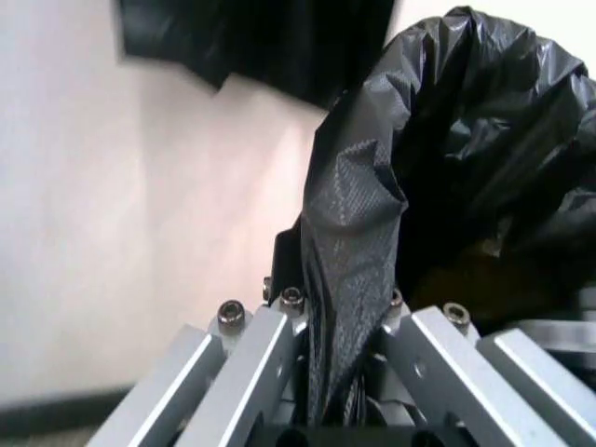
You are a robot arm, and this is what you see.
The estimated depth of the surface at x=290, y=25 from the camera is 329 millimetres.
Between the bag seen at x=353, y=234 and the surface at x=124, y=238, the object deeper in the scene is the surface at x=124, y=238.
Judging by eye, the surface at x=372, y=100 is 116 millimetres from the camera.
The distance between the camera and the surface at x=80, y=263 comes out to 361 millimetres.
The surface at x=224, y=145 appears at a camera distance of 368 millimetres.
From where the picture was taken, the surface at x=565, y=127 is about 157 millimetres away.
